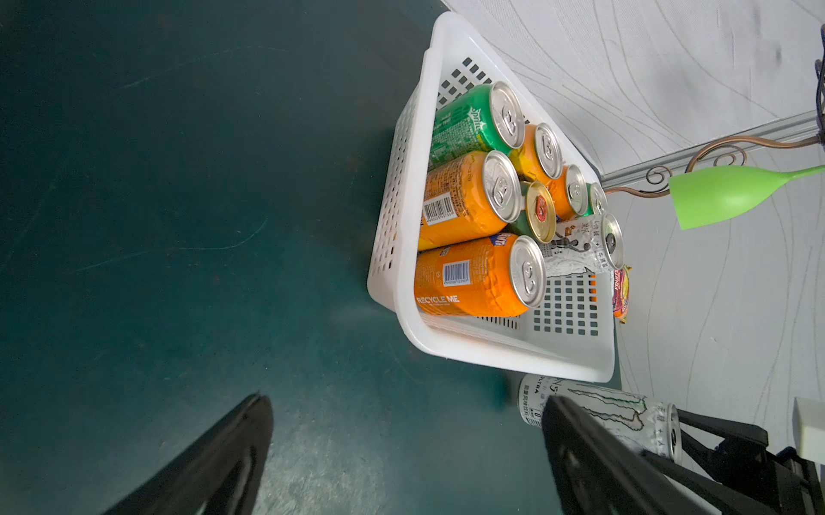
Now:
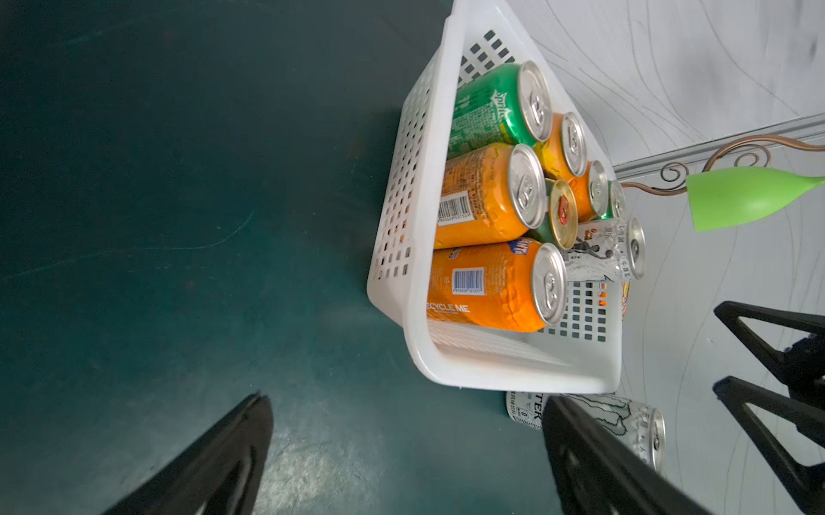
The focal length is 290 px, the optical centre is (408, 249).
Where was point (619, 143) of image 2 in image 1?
[609, 151]
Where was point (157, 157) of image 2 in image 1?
[190, 174]
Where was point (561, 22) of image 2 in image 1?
[541, 45]
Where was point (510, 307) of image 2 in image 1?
[493, 292]
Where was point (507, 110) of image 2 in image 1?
[481, 123]
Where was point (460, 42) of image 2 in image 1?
[438, 69]
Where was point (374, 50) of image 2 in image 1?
[369, 80]
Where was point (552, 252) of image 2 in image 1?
[529, 244]
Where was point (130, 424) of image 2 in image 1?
[167, 396]
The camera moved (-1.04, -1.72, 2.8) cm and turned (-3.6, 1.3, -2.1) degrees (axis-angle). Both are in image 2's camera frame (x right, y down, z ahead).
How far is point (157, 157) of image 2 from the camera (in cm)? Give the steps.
Match in image 1: (190, 174)
Lens distortion: small
Corrected for the turn = (190, 174) rotated by (3.6, -1.3, 2.1) degrees = (178, 144)
Shift in x = 178 - 157 = 21 px
Pixels from centre = 178 - 408 = -230 px
Depth = (focal length * move right - pixels from centre * move ahead) / shift = (290 * (-1.04) - (-230) * 2.8) / 21 = (-301.6 - (-644)) / 21 = 342.4 / 21 = 16.3 cm
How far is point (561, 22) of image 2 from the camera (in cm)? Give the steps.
Match in image 1: (541, 45)
Lens distortion: small, but non-square pixels can throw off triangulation
Depth by eye ~ 44.1 cm
